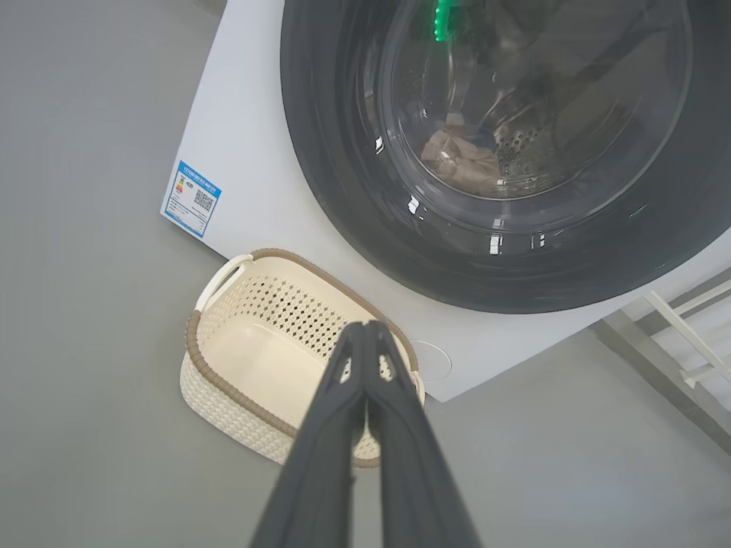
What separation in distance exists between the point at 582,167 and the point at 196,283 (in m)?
0.542

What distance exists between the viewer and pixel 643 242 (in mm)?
366

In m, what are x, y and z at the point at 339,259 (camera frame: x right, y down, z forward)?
(-0.037, -0.021, 0.531)

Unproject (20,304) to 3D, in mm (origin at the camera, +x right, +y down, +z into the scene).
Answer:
(-395, 35, 425)

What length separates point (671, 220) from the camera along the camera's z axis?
0.345 metres

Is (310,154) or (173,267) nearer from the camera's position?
(310,154)

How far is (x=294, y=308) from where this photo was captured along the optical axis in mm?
568

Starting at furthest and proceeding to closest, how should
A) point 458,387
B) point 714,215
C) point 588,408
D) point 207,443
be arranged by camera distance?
point 588,408
point 458,387
point 207,443
point 714,215

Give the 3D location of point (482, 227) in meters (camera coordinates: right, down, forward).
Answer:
(0.144, -0.057, 0.455)

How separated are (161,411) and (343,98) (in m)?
0.409

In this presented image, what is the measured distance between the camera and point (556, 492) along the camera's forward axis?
72.9 centimetres

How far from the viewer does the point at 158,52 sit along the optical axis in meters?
0.804

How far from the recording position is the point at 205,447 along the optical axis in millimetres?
444

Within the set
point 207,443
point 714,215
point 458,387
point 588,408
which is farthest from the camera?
point 588,408

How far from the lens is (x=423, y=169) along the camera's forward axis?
0.498 meters

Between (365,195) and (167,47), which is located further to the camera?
(167,47)

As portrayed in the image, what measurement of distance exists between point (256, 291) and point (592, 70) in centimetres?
48.3

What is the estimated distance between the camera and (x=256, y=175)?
0.484 meters

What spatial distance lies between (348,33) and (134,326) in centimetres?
42.9

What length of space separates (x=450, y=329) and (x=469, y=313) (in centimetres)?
4.4

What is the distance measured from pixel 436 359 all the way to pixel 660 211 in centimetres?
36.9

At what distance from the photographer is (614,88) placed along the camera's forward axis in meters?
0.345

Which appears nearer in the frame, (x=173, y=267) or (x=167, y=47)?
(x=173, y=267)
